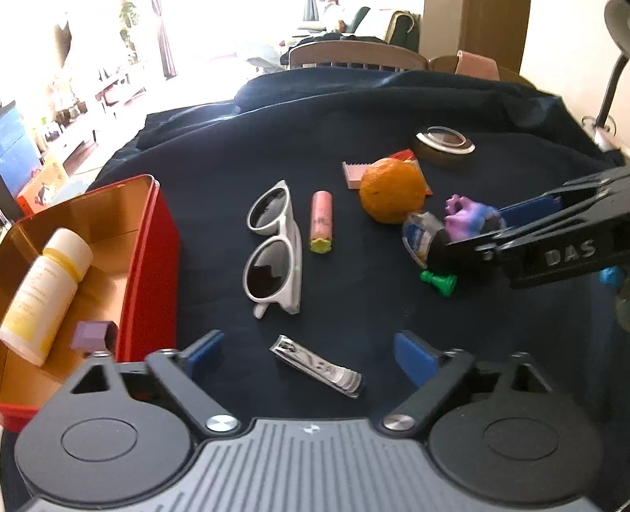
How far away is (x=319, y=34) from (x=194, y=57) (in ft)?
8.710

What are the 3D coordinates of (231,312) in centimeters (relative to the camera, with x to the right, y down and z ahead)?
(-5.6, 3.7, 19.5)

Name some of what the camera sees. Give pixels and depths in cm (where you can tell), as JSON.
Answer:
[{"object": "dark cloth", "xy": [354, 114], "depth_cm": 32.5}, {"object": "purple cube", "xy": [92, 333], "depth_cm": 15.5}, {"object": "silver nail clipper", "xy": [318, 366], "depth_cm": 16.1}, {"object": "pink tube", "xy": [322, 220], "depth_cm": 23.2}, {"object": "red tin", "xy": [147, 251], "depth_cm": 16.0}, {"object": "white-and-yellow bottle", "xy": [44, 292]}]

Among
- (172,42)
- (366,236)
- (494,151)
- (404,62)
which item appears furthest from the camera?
(172,42)

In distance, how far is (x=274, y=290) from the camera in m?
0.194

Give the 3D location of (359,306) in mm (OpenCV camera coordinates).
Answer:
(29, 33, 195)

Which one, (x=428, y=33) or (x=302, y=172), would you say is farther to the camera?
(x=428, y=33)

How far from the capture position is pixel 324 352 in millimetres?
174

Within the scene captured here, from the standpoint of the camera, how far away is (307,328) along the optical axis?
0.609 ft

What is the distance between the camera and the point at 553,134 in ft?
1.061

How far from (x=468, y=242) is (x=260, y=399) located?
157 mm

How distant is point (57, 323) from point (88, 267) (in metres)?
0.058

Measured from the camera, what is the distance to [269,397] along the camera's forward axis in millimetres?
155

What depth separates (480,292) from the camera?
198mm

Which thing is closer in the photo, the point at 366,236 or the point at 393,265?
the point at 393,265

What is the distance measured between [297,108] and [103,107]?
3.298 m

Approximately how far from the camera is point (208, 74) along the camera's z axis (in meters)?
3.328

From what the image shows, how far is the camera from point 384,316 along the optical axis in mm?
190
